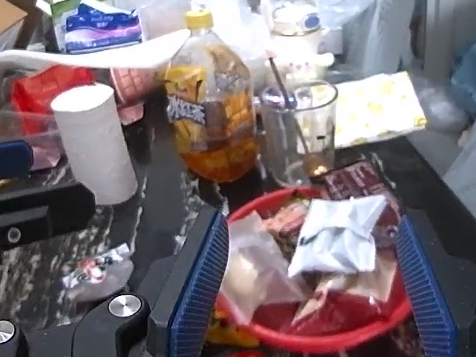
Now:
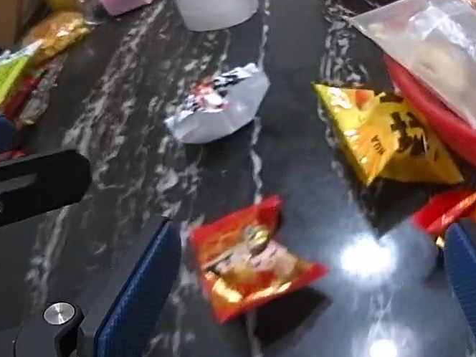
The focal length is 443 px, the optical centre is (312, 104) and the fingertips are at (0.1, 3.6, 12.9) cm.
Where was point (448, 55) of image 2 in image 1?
[240, 268]
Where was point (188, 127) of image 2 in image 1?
[78, 290]
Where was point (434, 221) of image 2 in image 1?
out of view
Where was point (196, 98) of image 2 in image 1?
[83, 269]
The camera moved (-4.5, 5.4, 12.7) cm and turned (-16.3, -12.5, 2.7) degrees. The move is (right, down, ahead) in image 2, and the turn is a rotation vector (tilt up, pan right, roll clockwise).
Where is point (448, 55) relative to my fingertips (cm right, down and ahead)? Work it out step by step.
Same point in image 1: (240, 268)
Lens distortion: too large to triangulate
Depth ≈ 18.4 cm
Right of the camera ≈ 5.9 cm
Down from the camera ≈ -2.1 cm
Offset = (right, down, depth) - fingertips = (5.9, -2.1, 18.4) - (0.1, 3.6, 12.9) = (5.8, -5.7, 5.5) cm
Between the fingers? no
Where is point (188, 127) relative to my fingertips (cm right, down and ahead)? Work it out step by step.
Same point in image 1: (78, 290)
Lens distortion: too large to triangulate
Depth ≈ 26.7 cm
Right of the camera ≈ -7.7 cm
Down from the camera ≈ 1.4 cm
Offset = (right, down, depth) - fingertips = (-7.7, 1.4, 26.7) - (0.1, 3.6, 12.9) = (-7.8, -2.2, 13.8) cm
Between the fingers? no
